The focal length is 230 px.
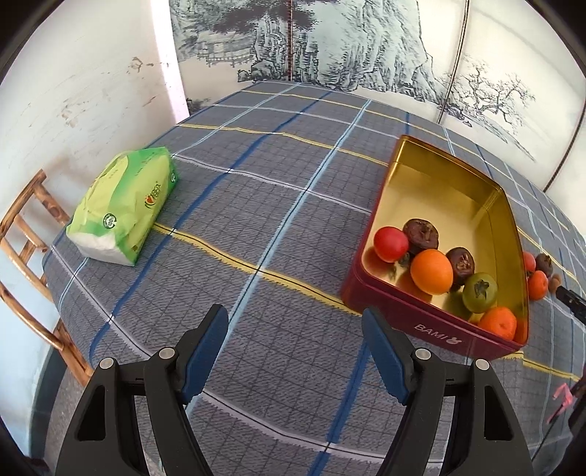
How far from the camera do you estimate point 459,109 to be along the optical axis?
1.444 ft

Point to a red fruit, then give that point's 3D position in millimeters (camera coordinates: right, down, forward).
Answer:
(389, 244), at (79, -3, 174)

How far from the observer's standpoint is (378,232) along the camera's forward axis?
18.2 cm

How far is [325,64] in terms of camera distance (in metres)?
0.506

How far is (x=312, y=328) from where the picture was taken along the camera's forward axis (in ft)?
0.521

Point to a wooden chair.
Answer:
(25, 249)

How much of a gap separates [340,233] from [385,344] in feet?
0.465

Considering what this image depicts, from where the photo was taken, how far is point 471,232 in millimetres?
220

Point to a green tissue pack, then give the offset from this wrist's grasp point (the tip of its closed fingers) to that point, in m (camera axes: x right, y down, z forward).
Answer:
(125,204), offset (-0.160, -0.076, 0.036)

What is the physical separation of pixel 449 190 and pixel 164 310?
36.9 centimetres

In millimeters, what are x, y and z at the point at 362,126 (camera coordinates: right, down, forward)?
(125, -223, 356)

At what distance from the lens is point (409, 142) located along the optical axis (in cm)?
25.1

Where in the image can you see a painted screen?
[329, 43]

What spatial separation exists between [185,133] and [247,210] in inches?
9.69

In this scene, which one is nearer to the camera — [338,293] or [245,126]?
[338,293]

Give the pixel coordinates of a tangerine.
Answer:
[496,323]

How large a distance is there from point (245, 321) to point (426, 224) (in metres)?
0.183

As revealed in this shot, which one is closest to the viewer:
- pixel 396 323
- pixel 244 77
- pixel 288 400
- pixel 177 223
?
pixel 288 400

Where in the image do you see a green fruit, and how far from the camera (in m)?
(479,293), 0.140 m

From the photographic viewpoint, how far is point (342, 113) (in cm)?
38.8

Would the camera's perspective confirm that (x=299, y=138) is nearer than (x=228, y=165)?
No

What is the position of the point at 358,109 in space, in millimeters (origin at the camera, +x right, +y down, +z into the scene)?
(142, -304, 411)

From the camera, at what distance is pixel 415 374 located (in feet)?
0.206
